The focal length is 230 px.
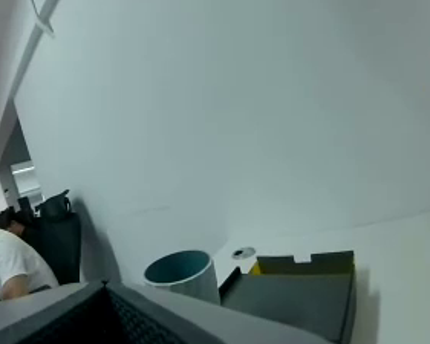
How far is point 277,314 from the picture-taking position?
0.32 m

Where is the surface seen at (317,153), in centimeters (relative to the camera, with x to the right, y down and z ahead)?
(24.8, -4.1, 59.5)

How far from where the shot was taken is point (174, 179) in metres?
0.84

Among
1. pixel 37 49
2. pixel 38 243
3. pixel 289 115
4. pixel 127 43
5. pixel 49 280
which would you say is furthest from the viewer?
pixel 38 243

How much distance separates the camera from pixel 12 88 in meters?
1.27

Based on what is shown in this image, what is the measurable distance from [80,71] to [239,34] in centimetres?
77.6

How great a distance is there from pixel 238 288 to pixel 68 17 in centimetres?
127.1

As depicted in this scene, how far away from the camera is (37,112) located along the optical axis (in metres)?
1.25

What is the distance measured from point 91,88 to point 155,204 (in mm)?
610

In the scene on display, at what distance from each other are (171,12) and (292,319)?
78.7 centimetres

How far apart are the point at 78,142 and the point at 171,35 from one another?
786 millimetres

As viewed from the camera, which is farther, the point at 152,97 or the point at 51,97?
the point at 51,97

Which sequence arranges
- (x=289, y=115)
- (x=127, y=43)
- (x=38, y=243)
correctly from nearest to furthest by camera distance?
(x=289, y=115)
(x=127, y=43)
(x=38, y=243)

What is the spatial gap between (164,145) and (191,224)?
0.989ft

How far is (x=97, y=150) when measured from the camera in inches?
40.12

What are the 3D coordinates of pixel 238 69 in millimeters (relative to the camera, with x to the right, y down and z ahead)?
(74, -268, 621)

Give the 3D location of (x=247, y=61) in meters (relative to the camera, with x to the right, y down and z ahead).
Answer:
(0.097, -0.280, 0.603)

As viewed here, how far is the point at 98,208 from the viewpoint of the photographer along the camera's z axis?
3.825 feet

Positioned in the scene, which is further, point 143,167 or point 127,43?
point 143,167

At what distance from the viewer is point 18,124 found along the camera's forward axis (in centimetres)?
192.7

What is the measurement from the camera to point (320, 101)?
0.56 meters

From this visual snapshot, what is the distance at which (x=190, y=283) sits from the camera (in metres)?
0.23

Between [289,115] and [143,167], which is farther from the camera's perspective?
[143,167]
